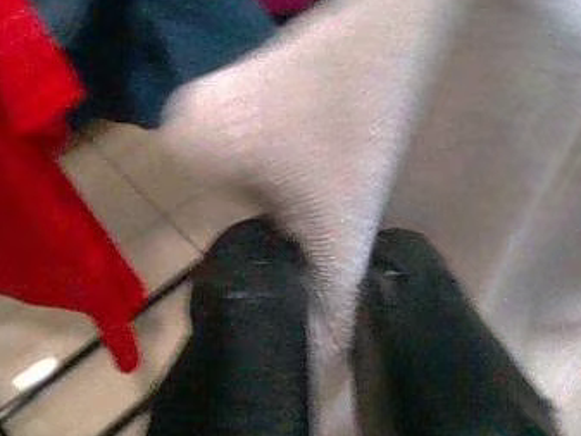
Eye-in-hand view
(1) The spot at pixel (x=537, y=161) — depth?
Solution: about 9.2 cm
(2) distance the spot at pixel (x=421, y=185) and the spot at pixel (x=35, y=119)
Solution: about 48.2 cm
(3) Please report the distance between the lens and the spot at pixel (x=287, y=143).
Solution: about 8.3 cm
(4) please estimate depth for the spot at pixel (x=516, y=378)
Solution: about 6.9 cm
